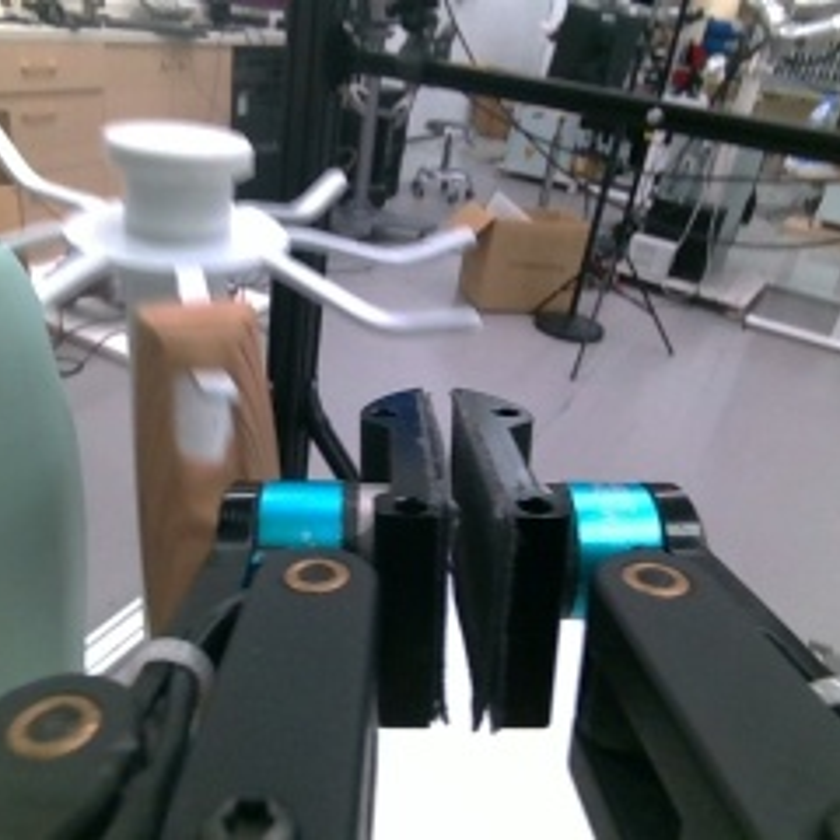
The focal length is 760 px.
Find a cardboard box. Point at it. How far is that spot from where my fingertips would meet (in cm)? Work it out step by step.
Where the fingertips would meet: pixel (429, 469), depth ≈ 11.4 cm
Cardboard box: pixel (519, 264), depth ≈ 299.0 cm
Forward = object depth − fingertip depth = 299.0 − 11.4 = 287.6 cm
Right of the fingertips ≈ 60.0 cm
Down from the fingertips ≈ -61.6 cm
Distance = √(forward² + right² + down²) = √(287.6² + 60.0² + (-61.6)²) = 300.2 cm
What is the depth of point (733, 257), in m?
3.98
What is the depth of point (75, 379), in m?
2.20
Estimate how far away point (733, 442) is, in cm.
234.0
